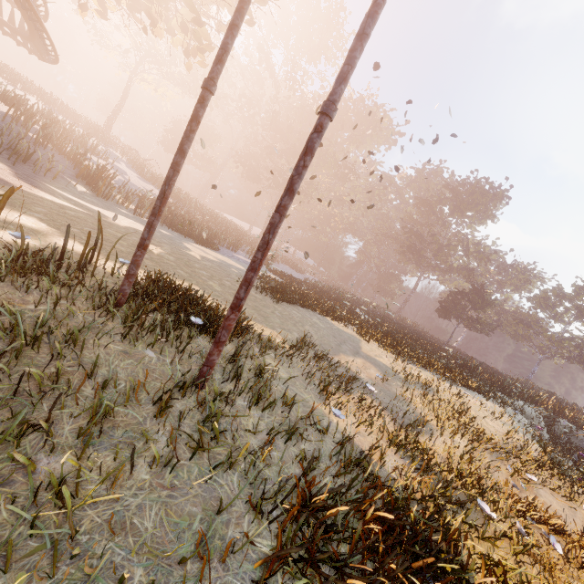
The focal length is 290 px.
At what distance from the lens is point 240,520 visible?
249 centimetres

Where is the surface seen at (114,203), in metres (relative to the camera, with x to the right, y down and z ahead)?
(-10.19, -5.06, 16.77)

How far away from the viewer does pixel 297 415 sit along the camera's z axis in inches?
178

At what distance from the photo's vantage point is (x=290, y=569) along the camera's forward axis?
219 centimetres

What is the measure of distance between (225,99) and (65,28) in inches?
1754

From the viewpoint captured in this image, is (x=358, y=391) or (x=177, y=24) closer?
(x=358, y=391)

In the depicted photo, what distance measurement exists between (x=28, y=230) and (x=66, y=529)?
7.34 metres

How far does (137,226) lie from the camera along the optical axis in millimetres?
13883

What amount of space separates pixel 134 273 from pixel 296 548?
166 inches

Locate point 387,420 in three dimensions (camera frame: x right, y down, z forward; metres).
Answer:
(2.40, 3.22, 7.34)

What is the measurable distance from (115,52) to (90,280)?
50943 mm

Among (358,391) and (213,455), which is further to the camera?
(358,391)

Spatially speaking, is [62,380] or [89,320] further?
[89,320]

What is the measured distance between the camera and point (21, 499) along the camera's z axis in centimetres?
205

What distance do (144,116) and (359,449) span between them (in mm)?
71553

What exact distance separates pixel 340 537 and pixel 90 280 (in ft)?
16.9

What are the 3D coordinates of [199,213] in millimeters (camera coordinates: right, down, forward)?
(-10933, -9210, 34469)

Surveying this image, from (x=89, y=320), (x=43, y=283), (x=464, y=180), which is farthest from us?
(x=464, y=180)

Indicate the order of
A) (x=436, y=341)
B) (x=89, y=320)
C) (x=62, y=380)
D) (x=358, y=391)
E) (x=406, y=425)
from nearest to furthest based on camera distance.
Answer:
(x=62, y=380) → (x=89, y=320) → (x=406, y=425) → (x=358, y=391) → (x=436, y=341)

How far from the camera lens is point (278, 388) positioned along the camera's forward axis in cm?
510

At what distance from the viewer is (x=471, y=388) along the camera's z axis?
13492mm

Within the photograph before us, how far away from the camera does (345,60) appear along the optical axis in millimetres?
3371

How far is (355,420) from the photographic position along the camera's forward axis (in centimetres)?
604
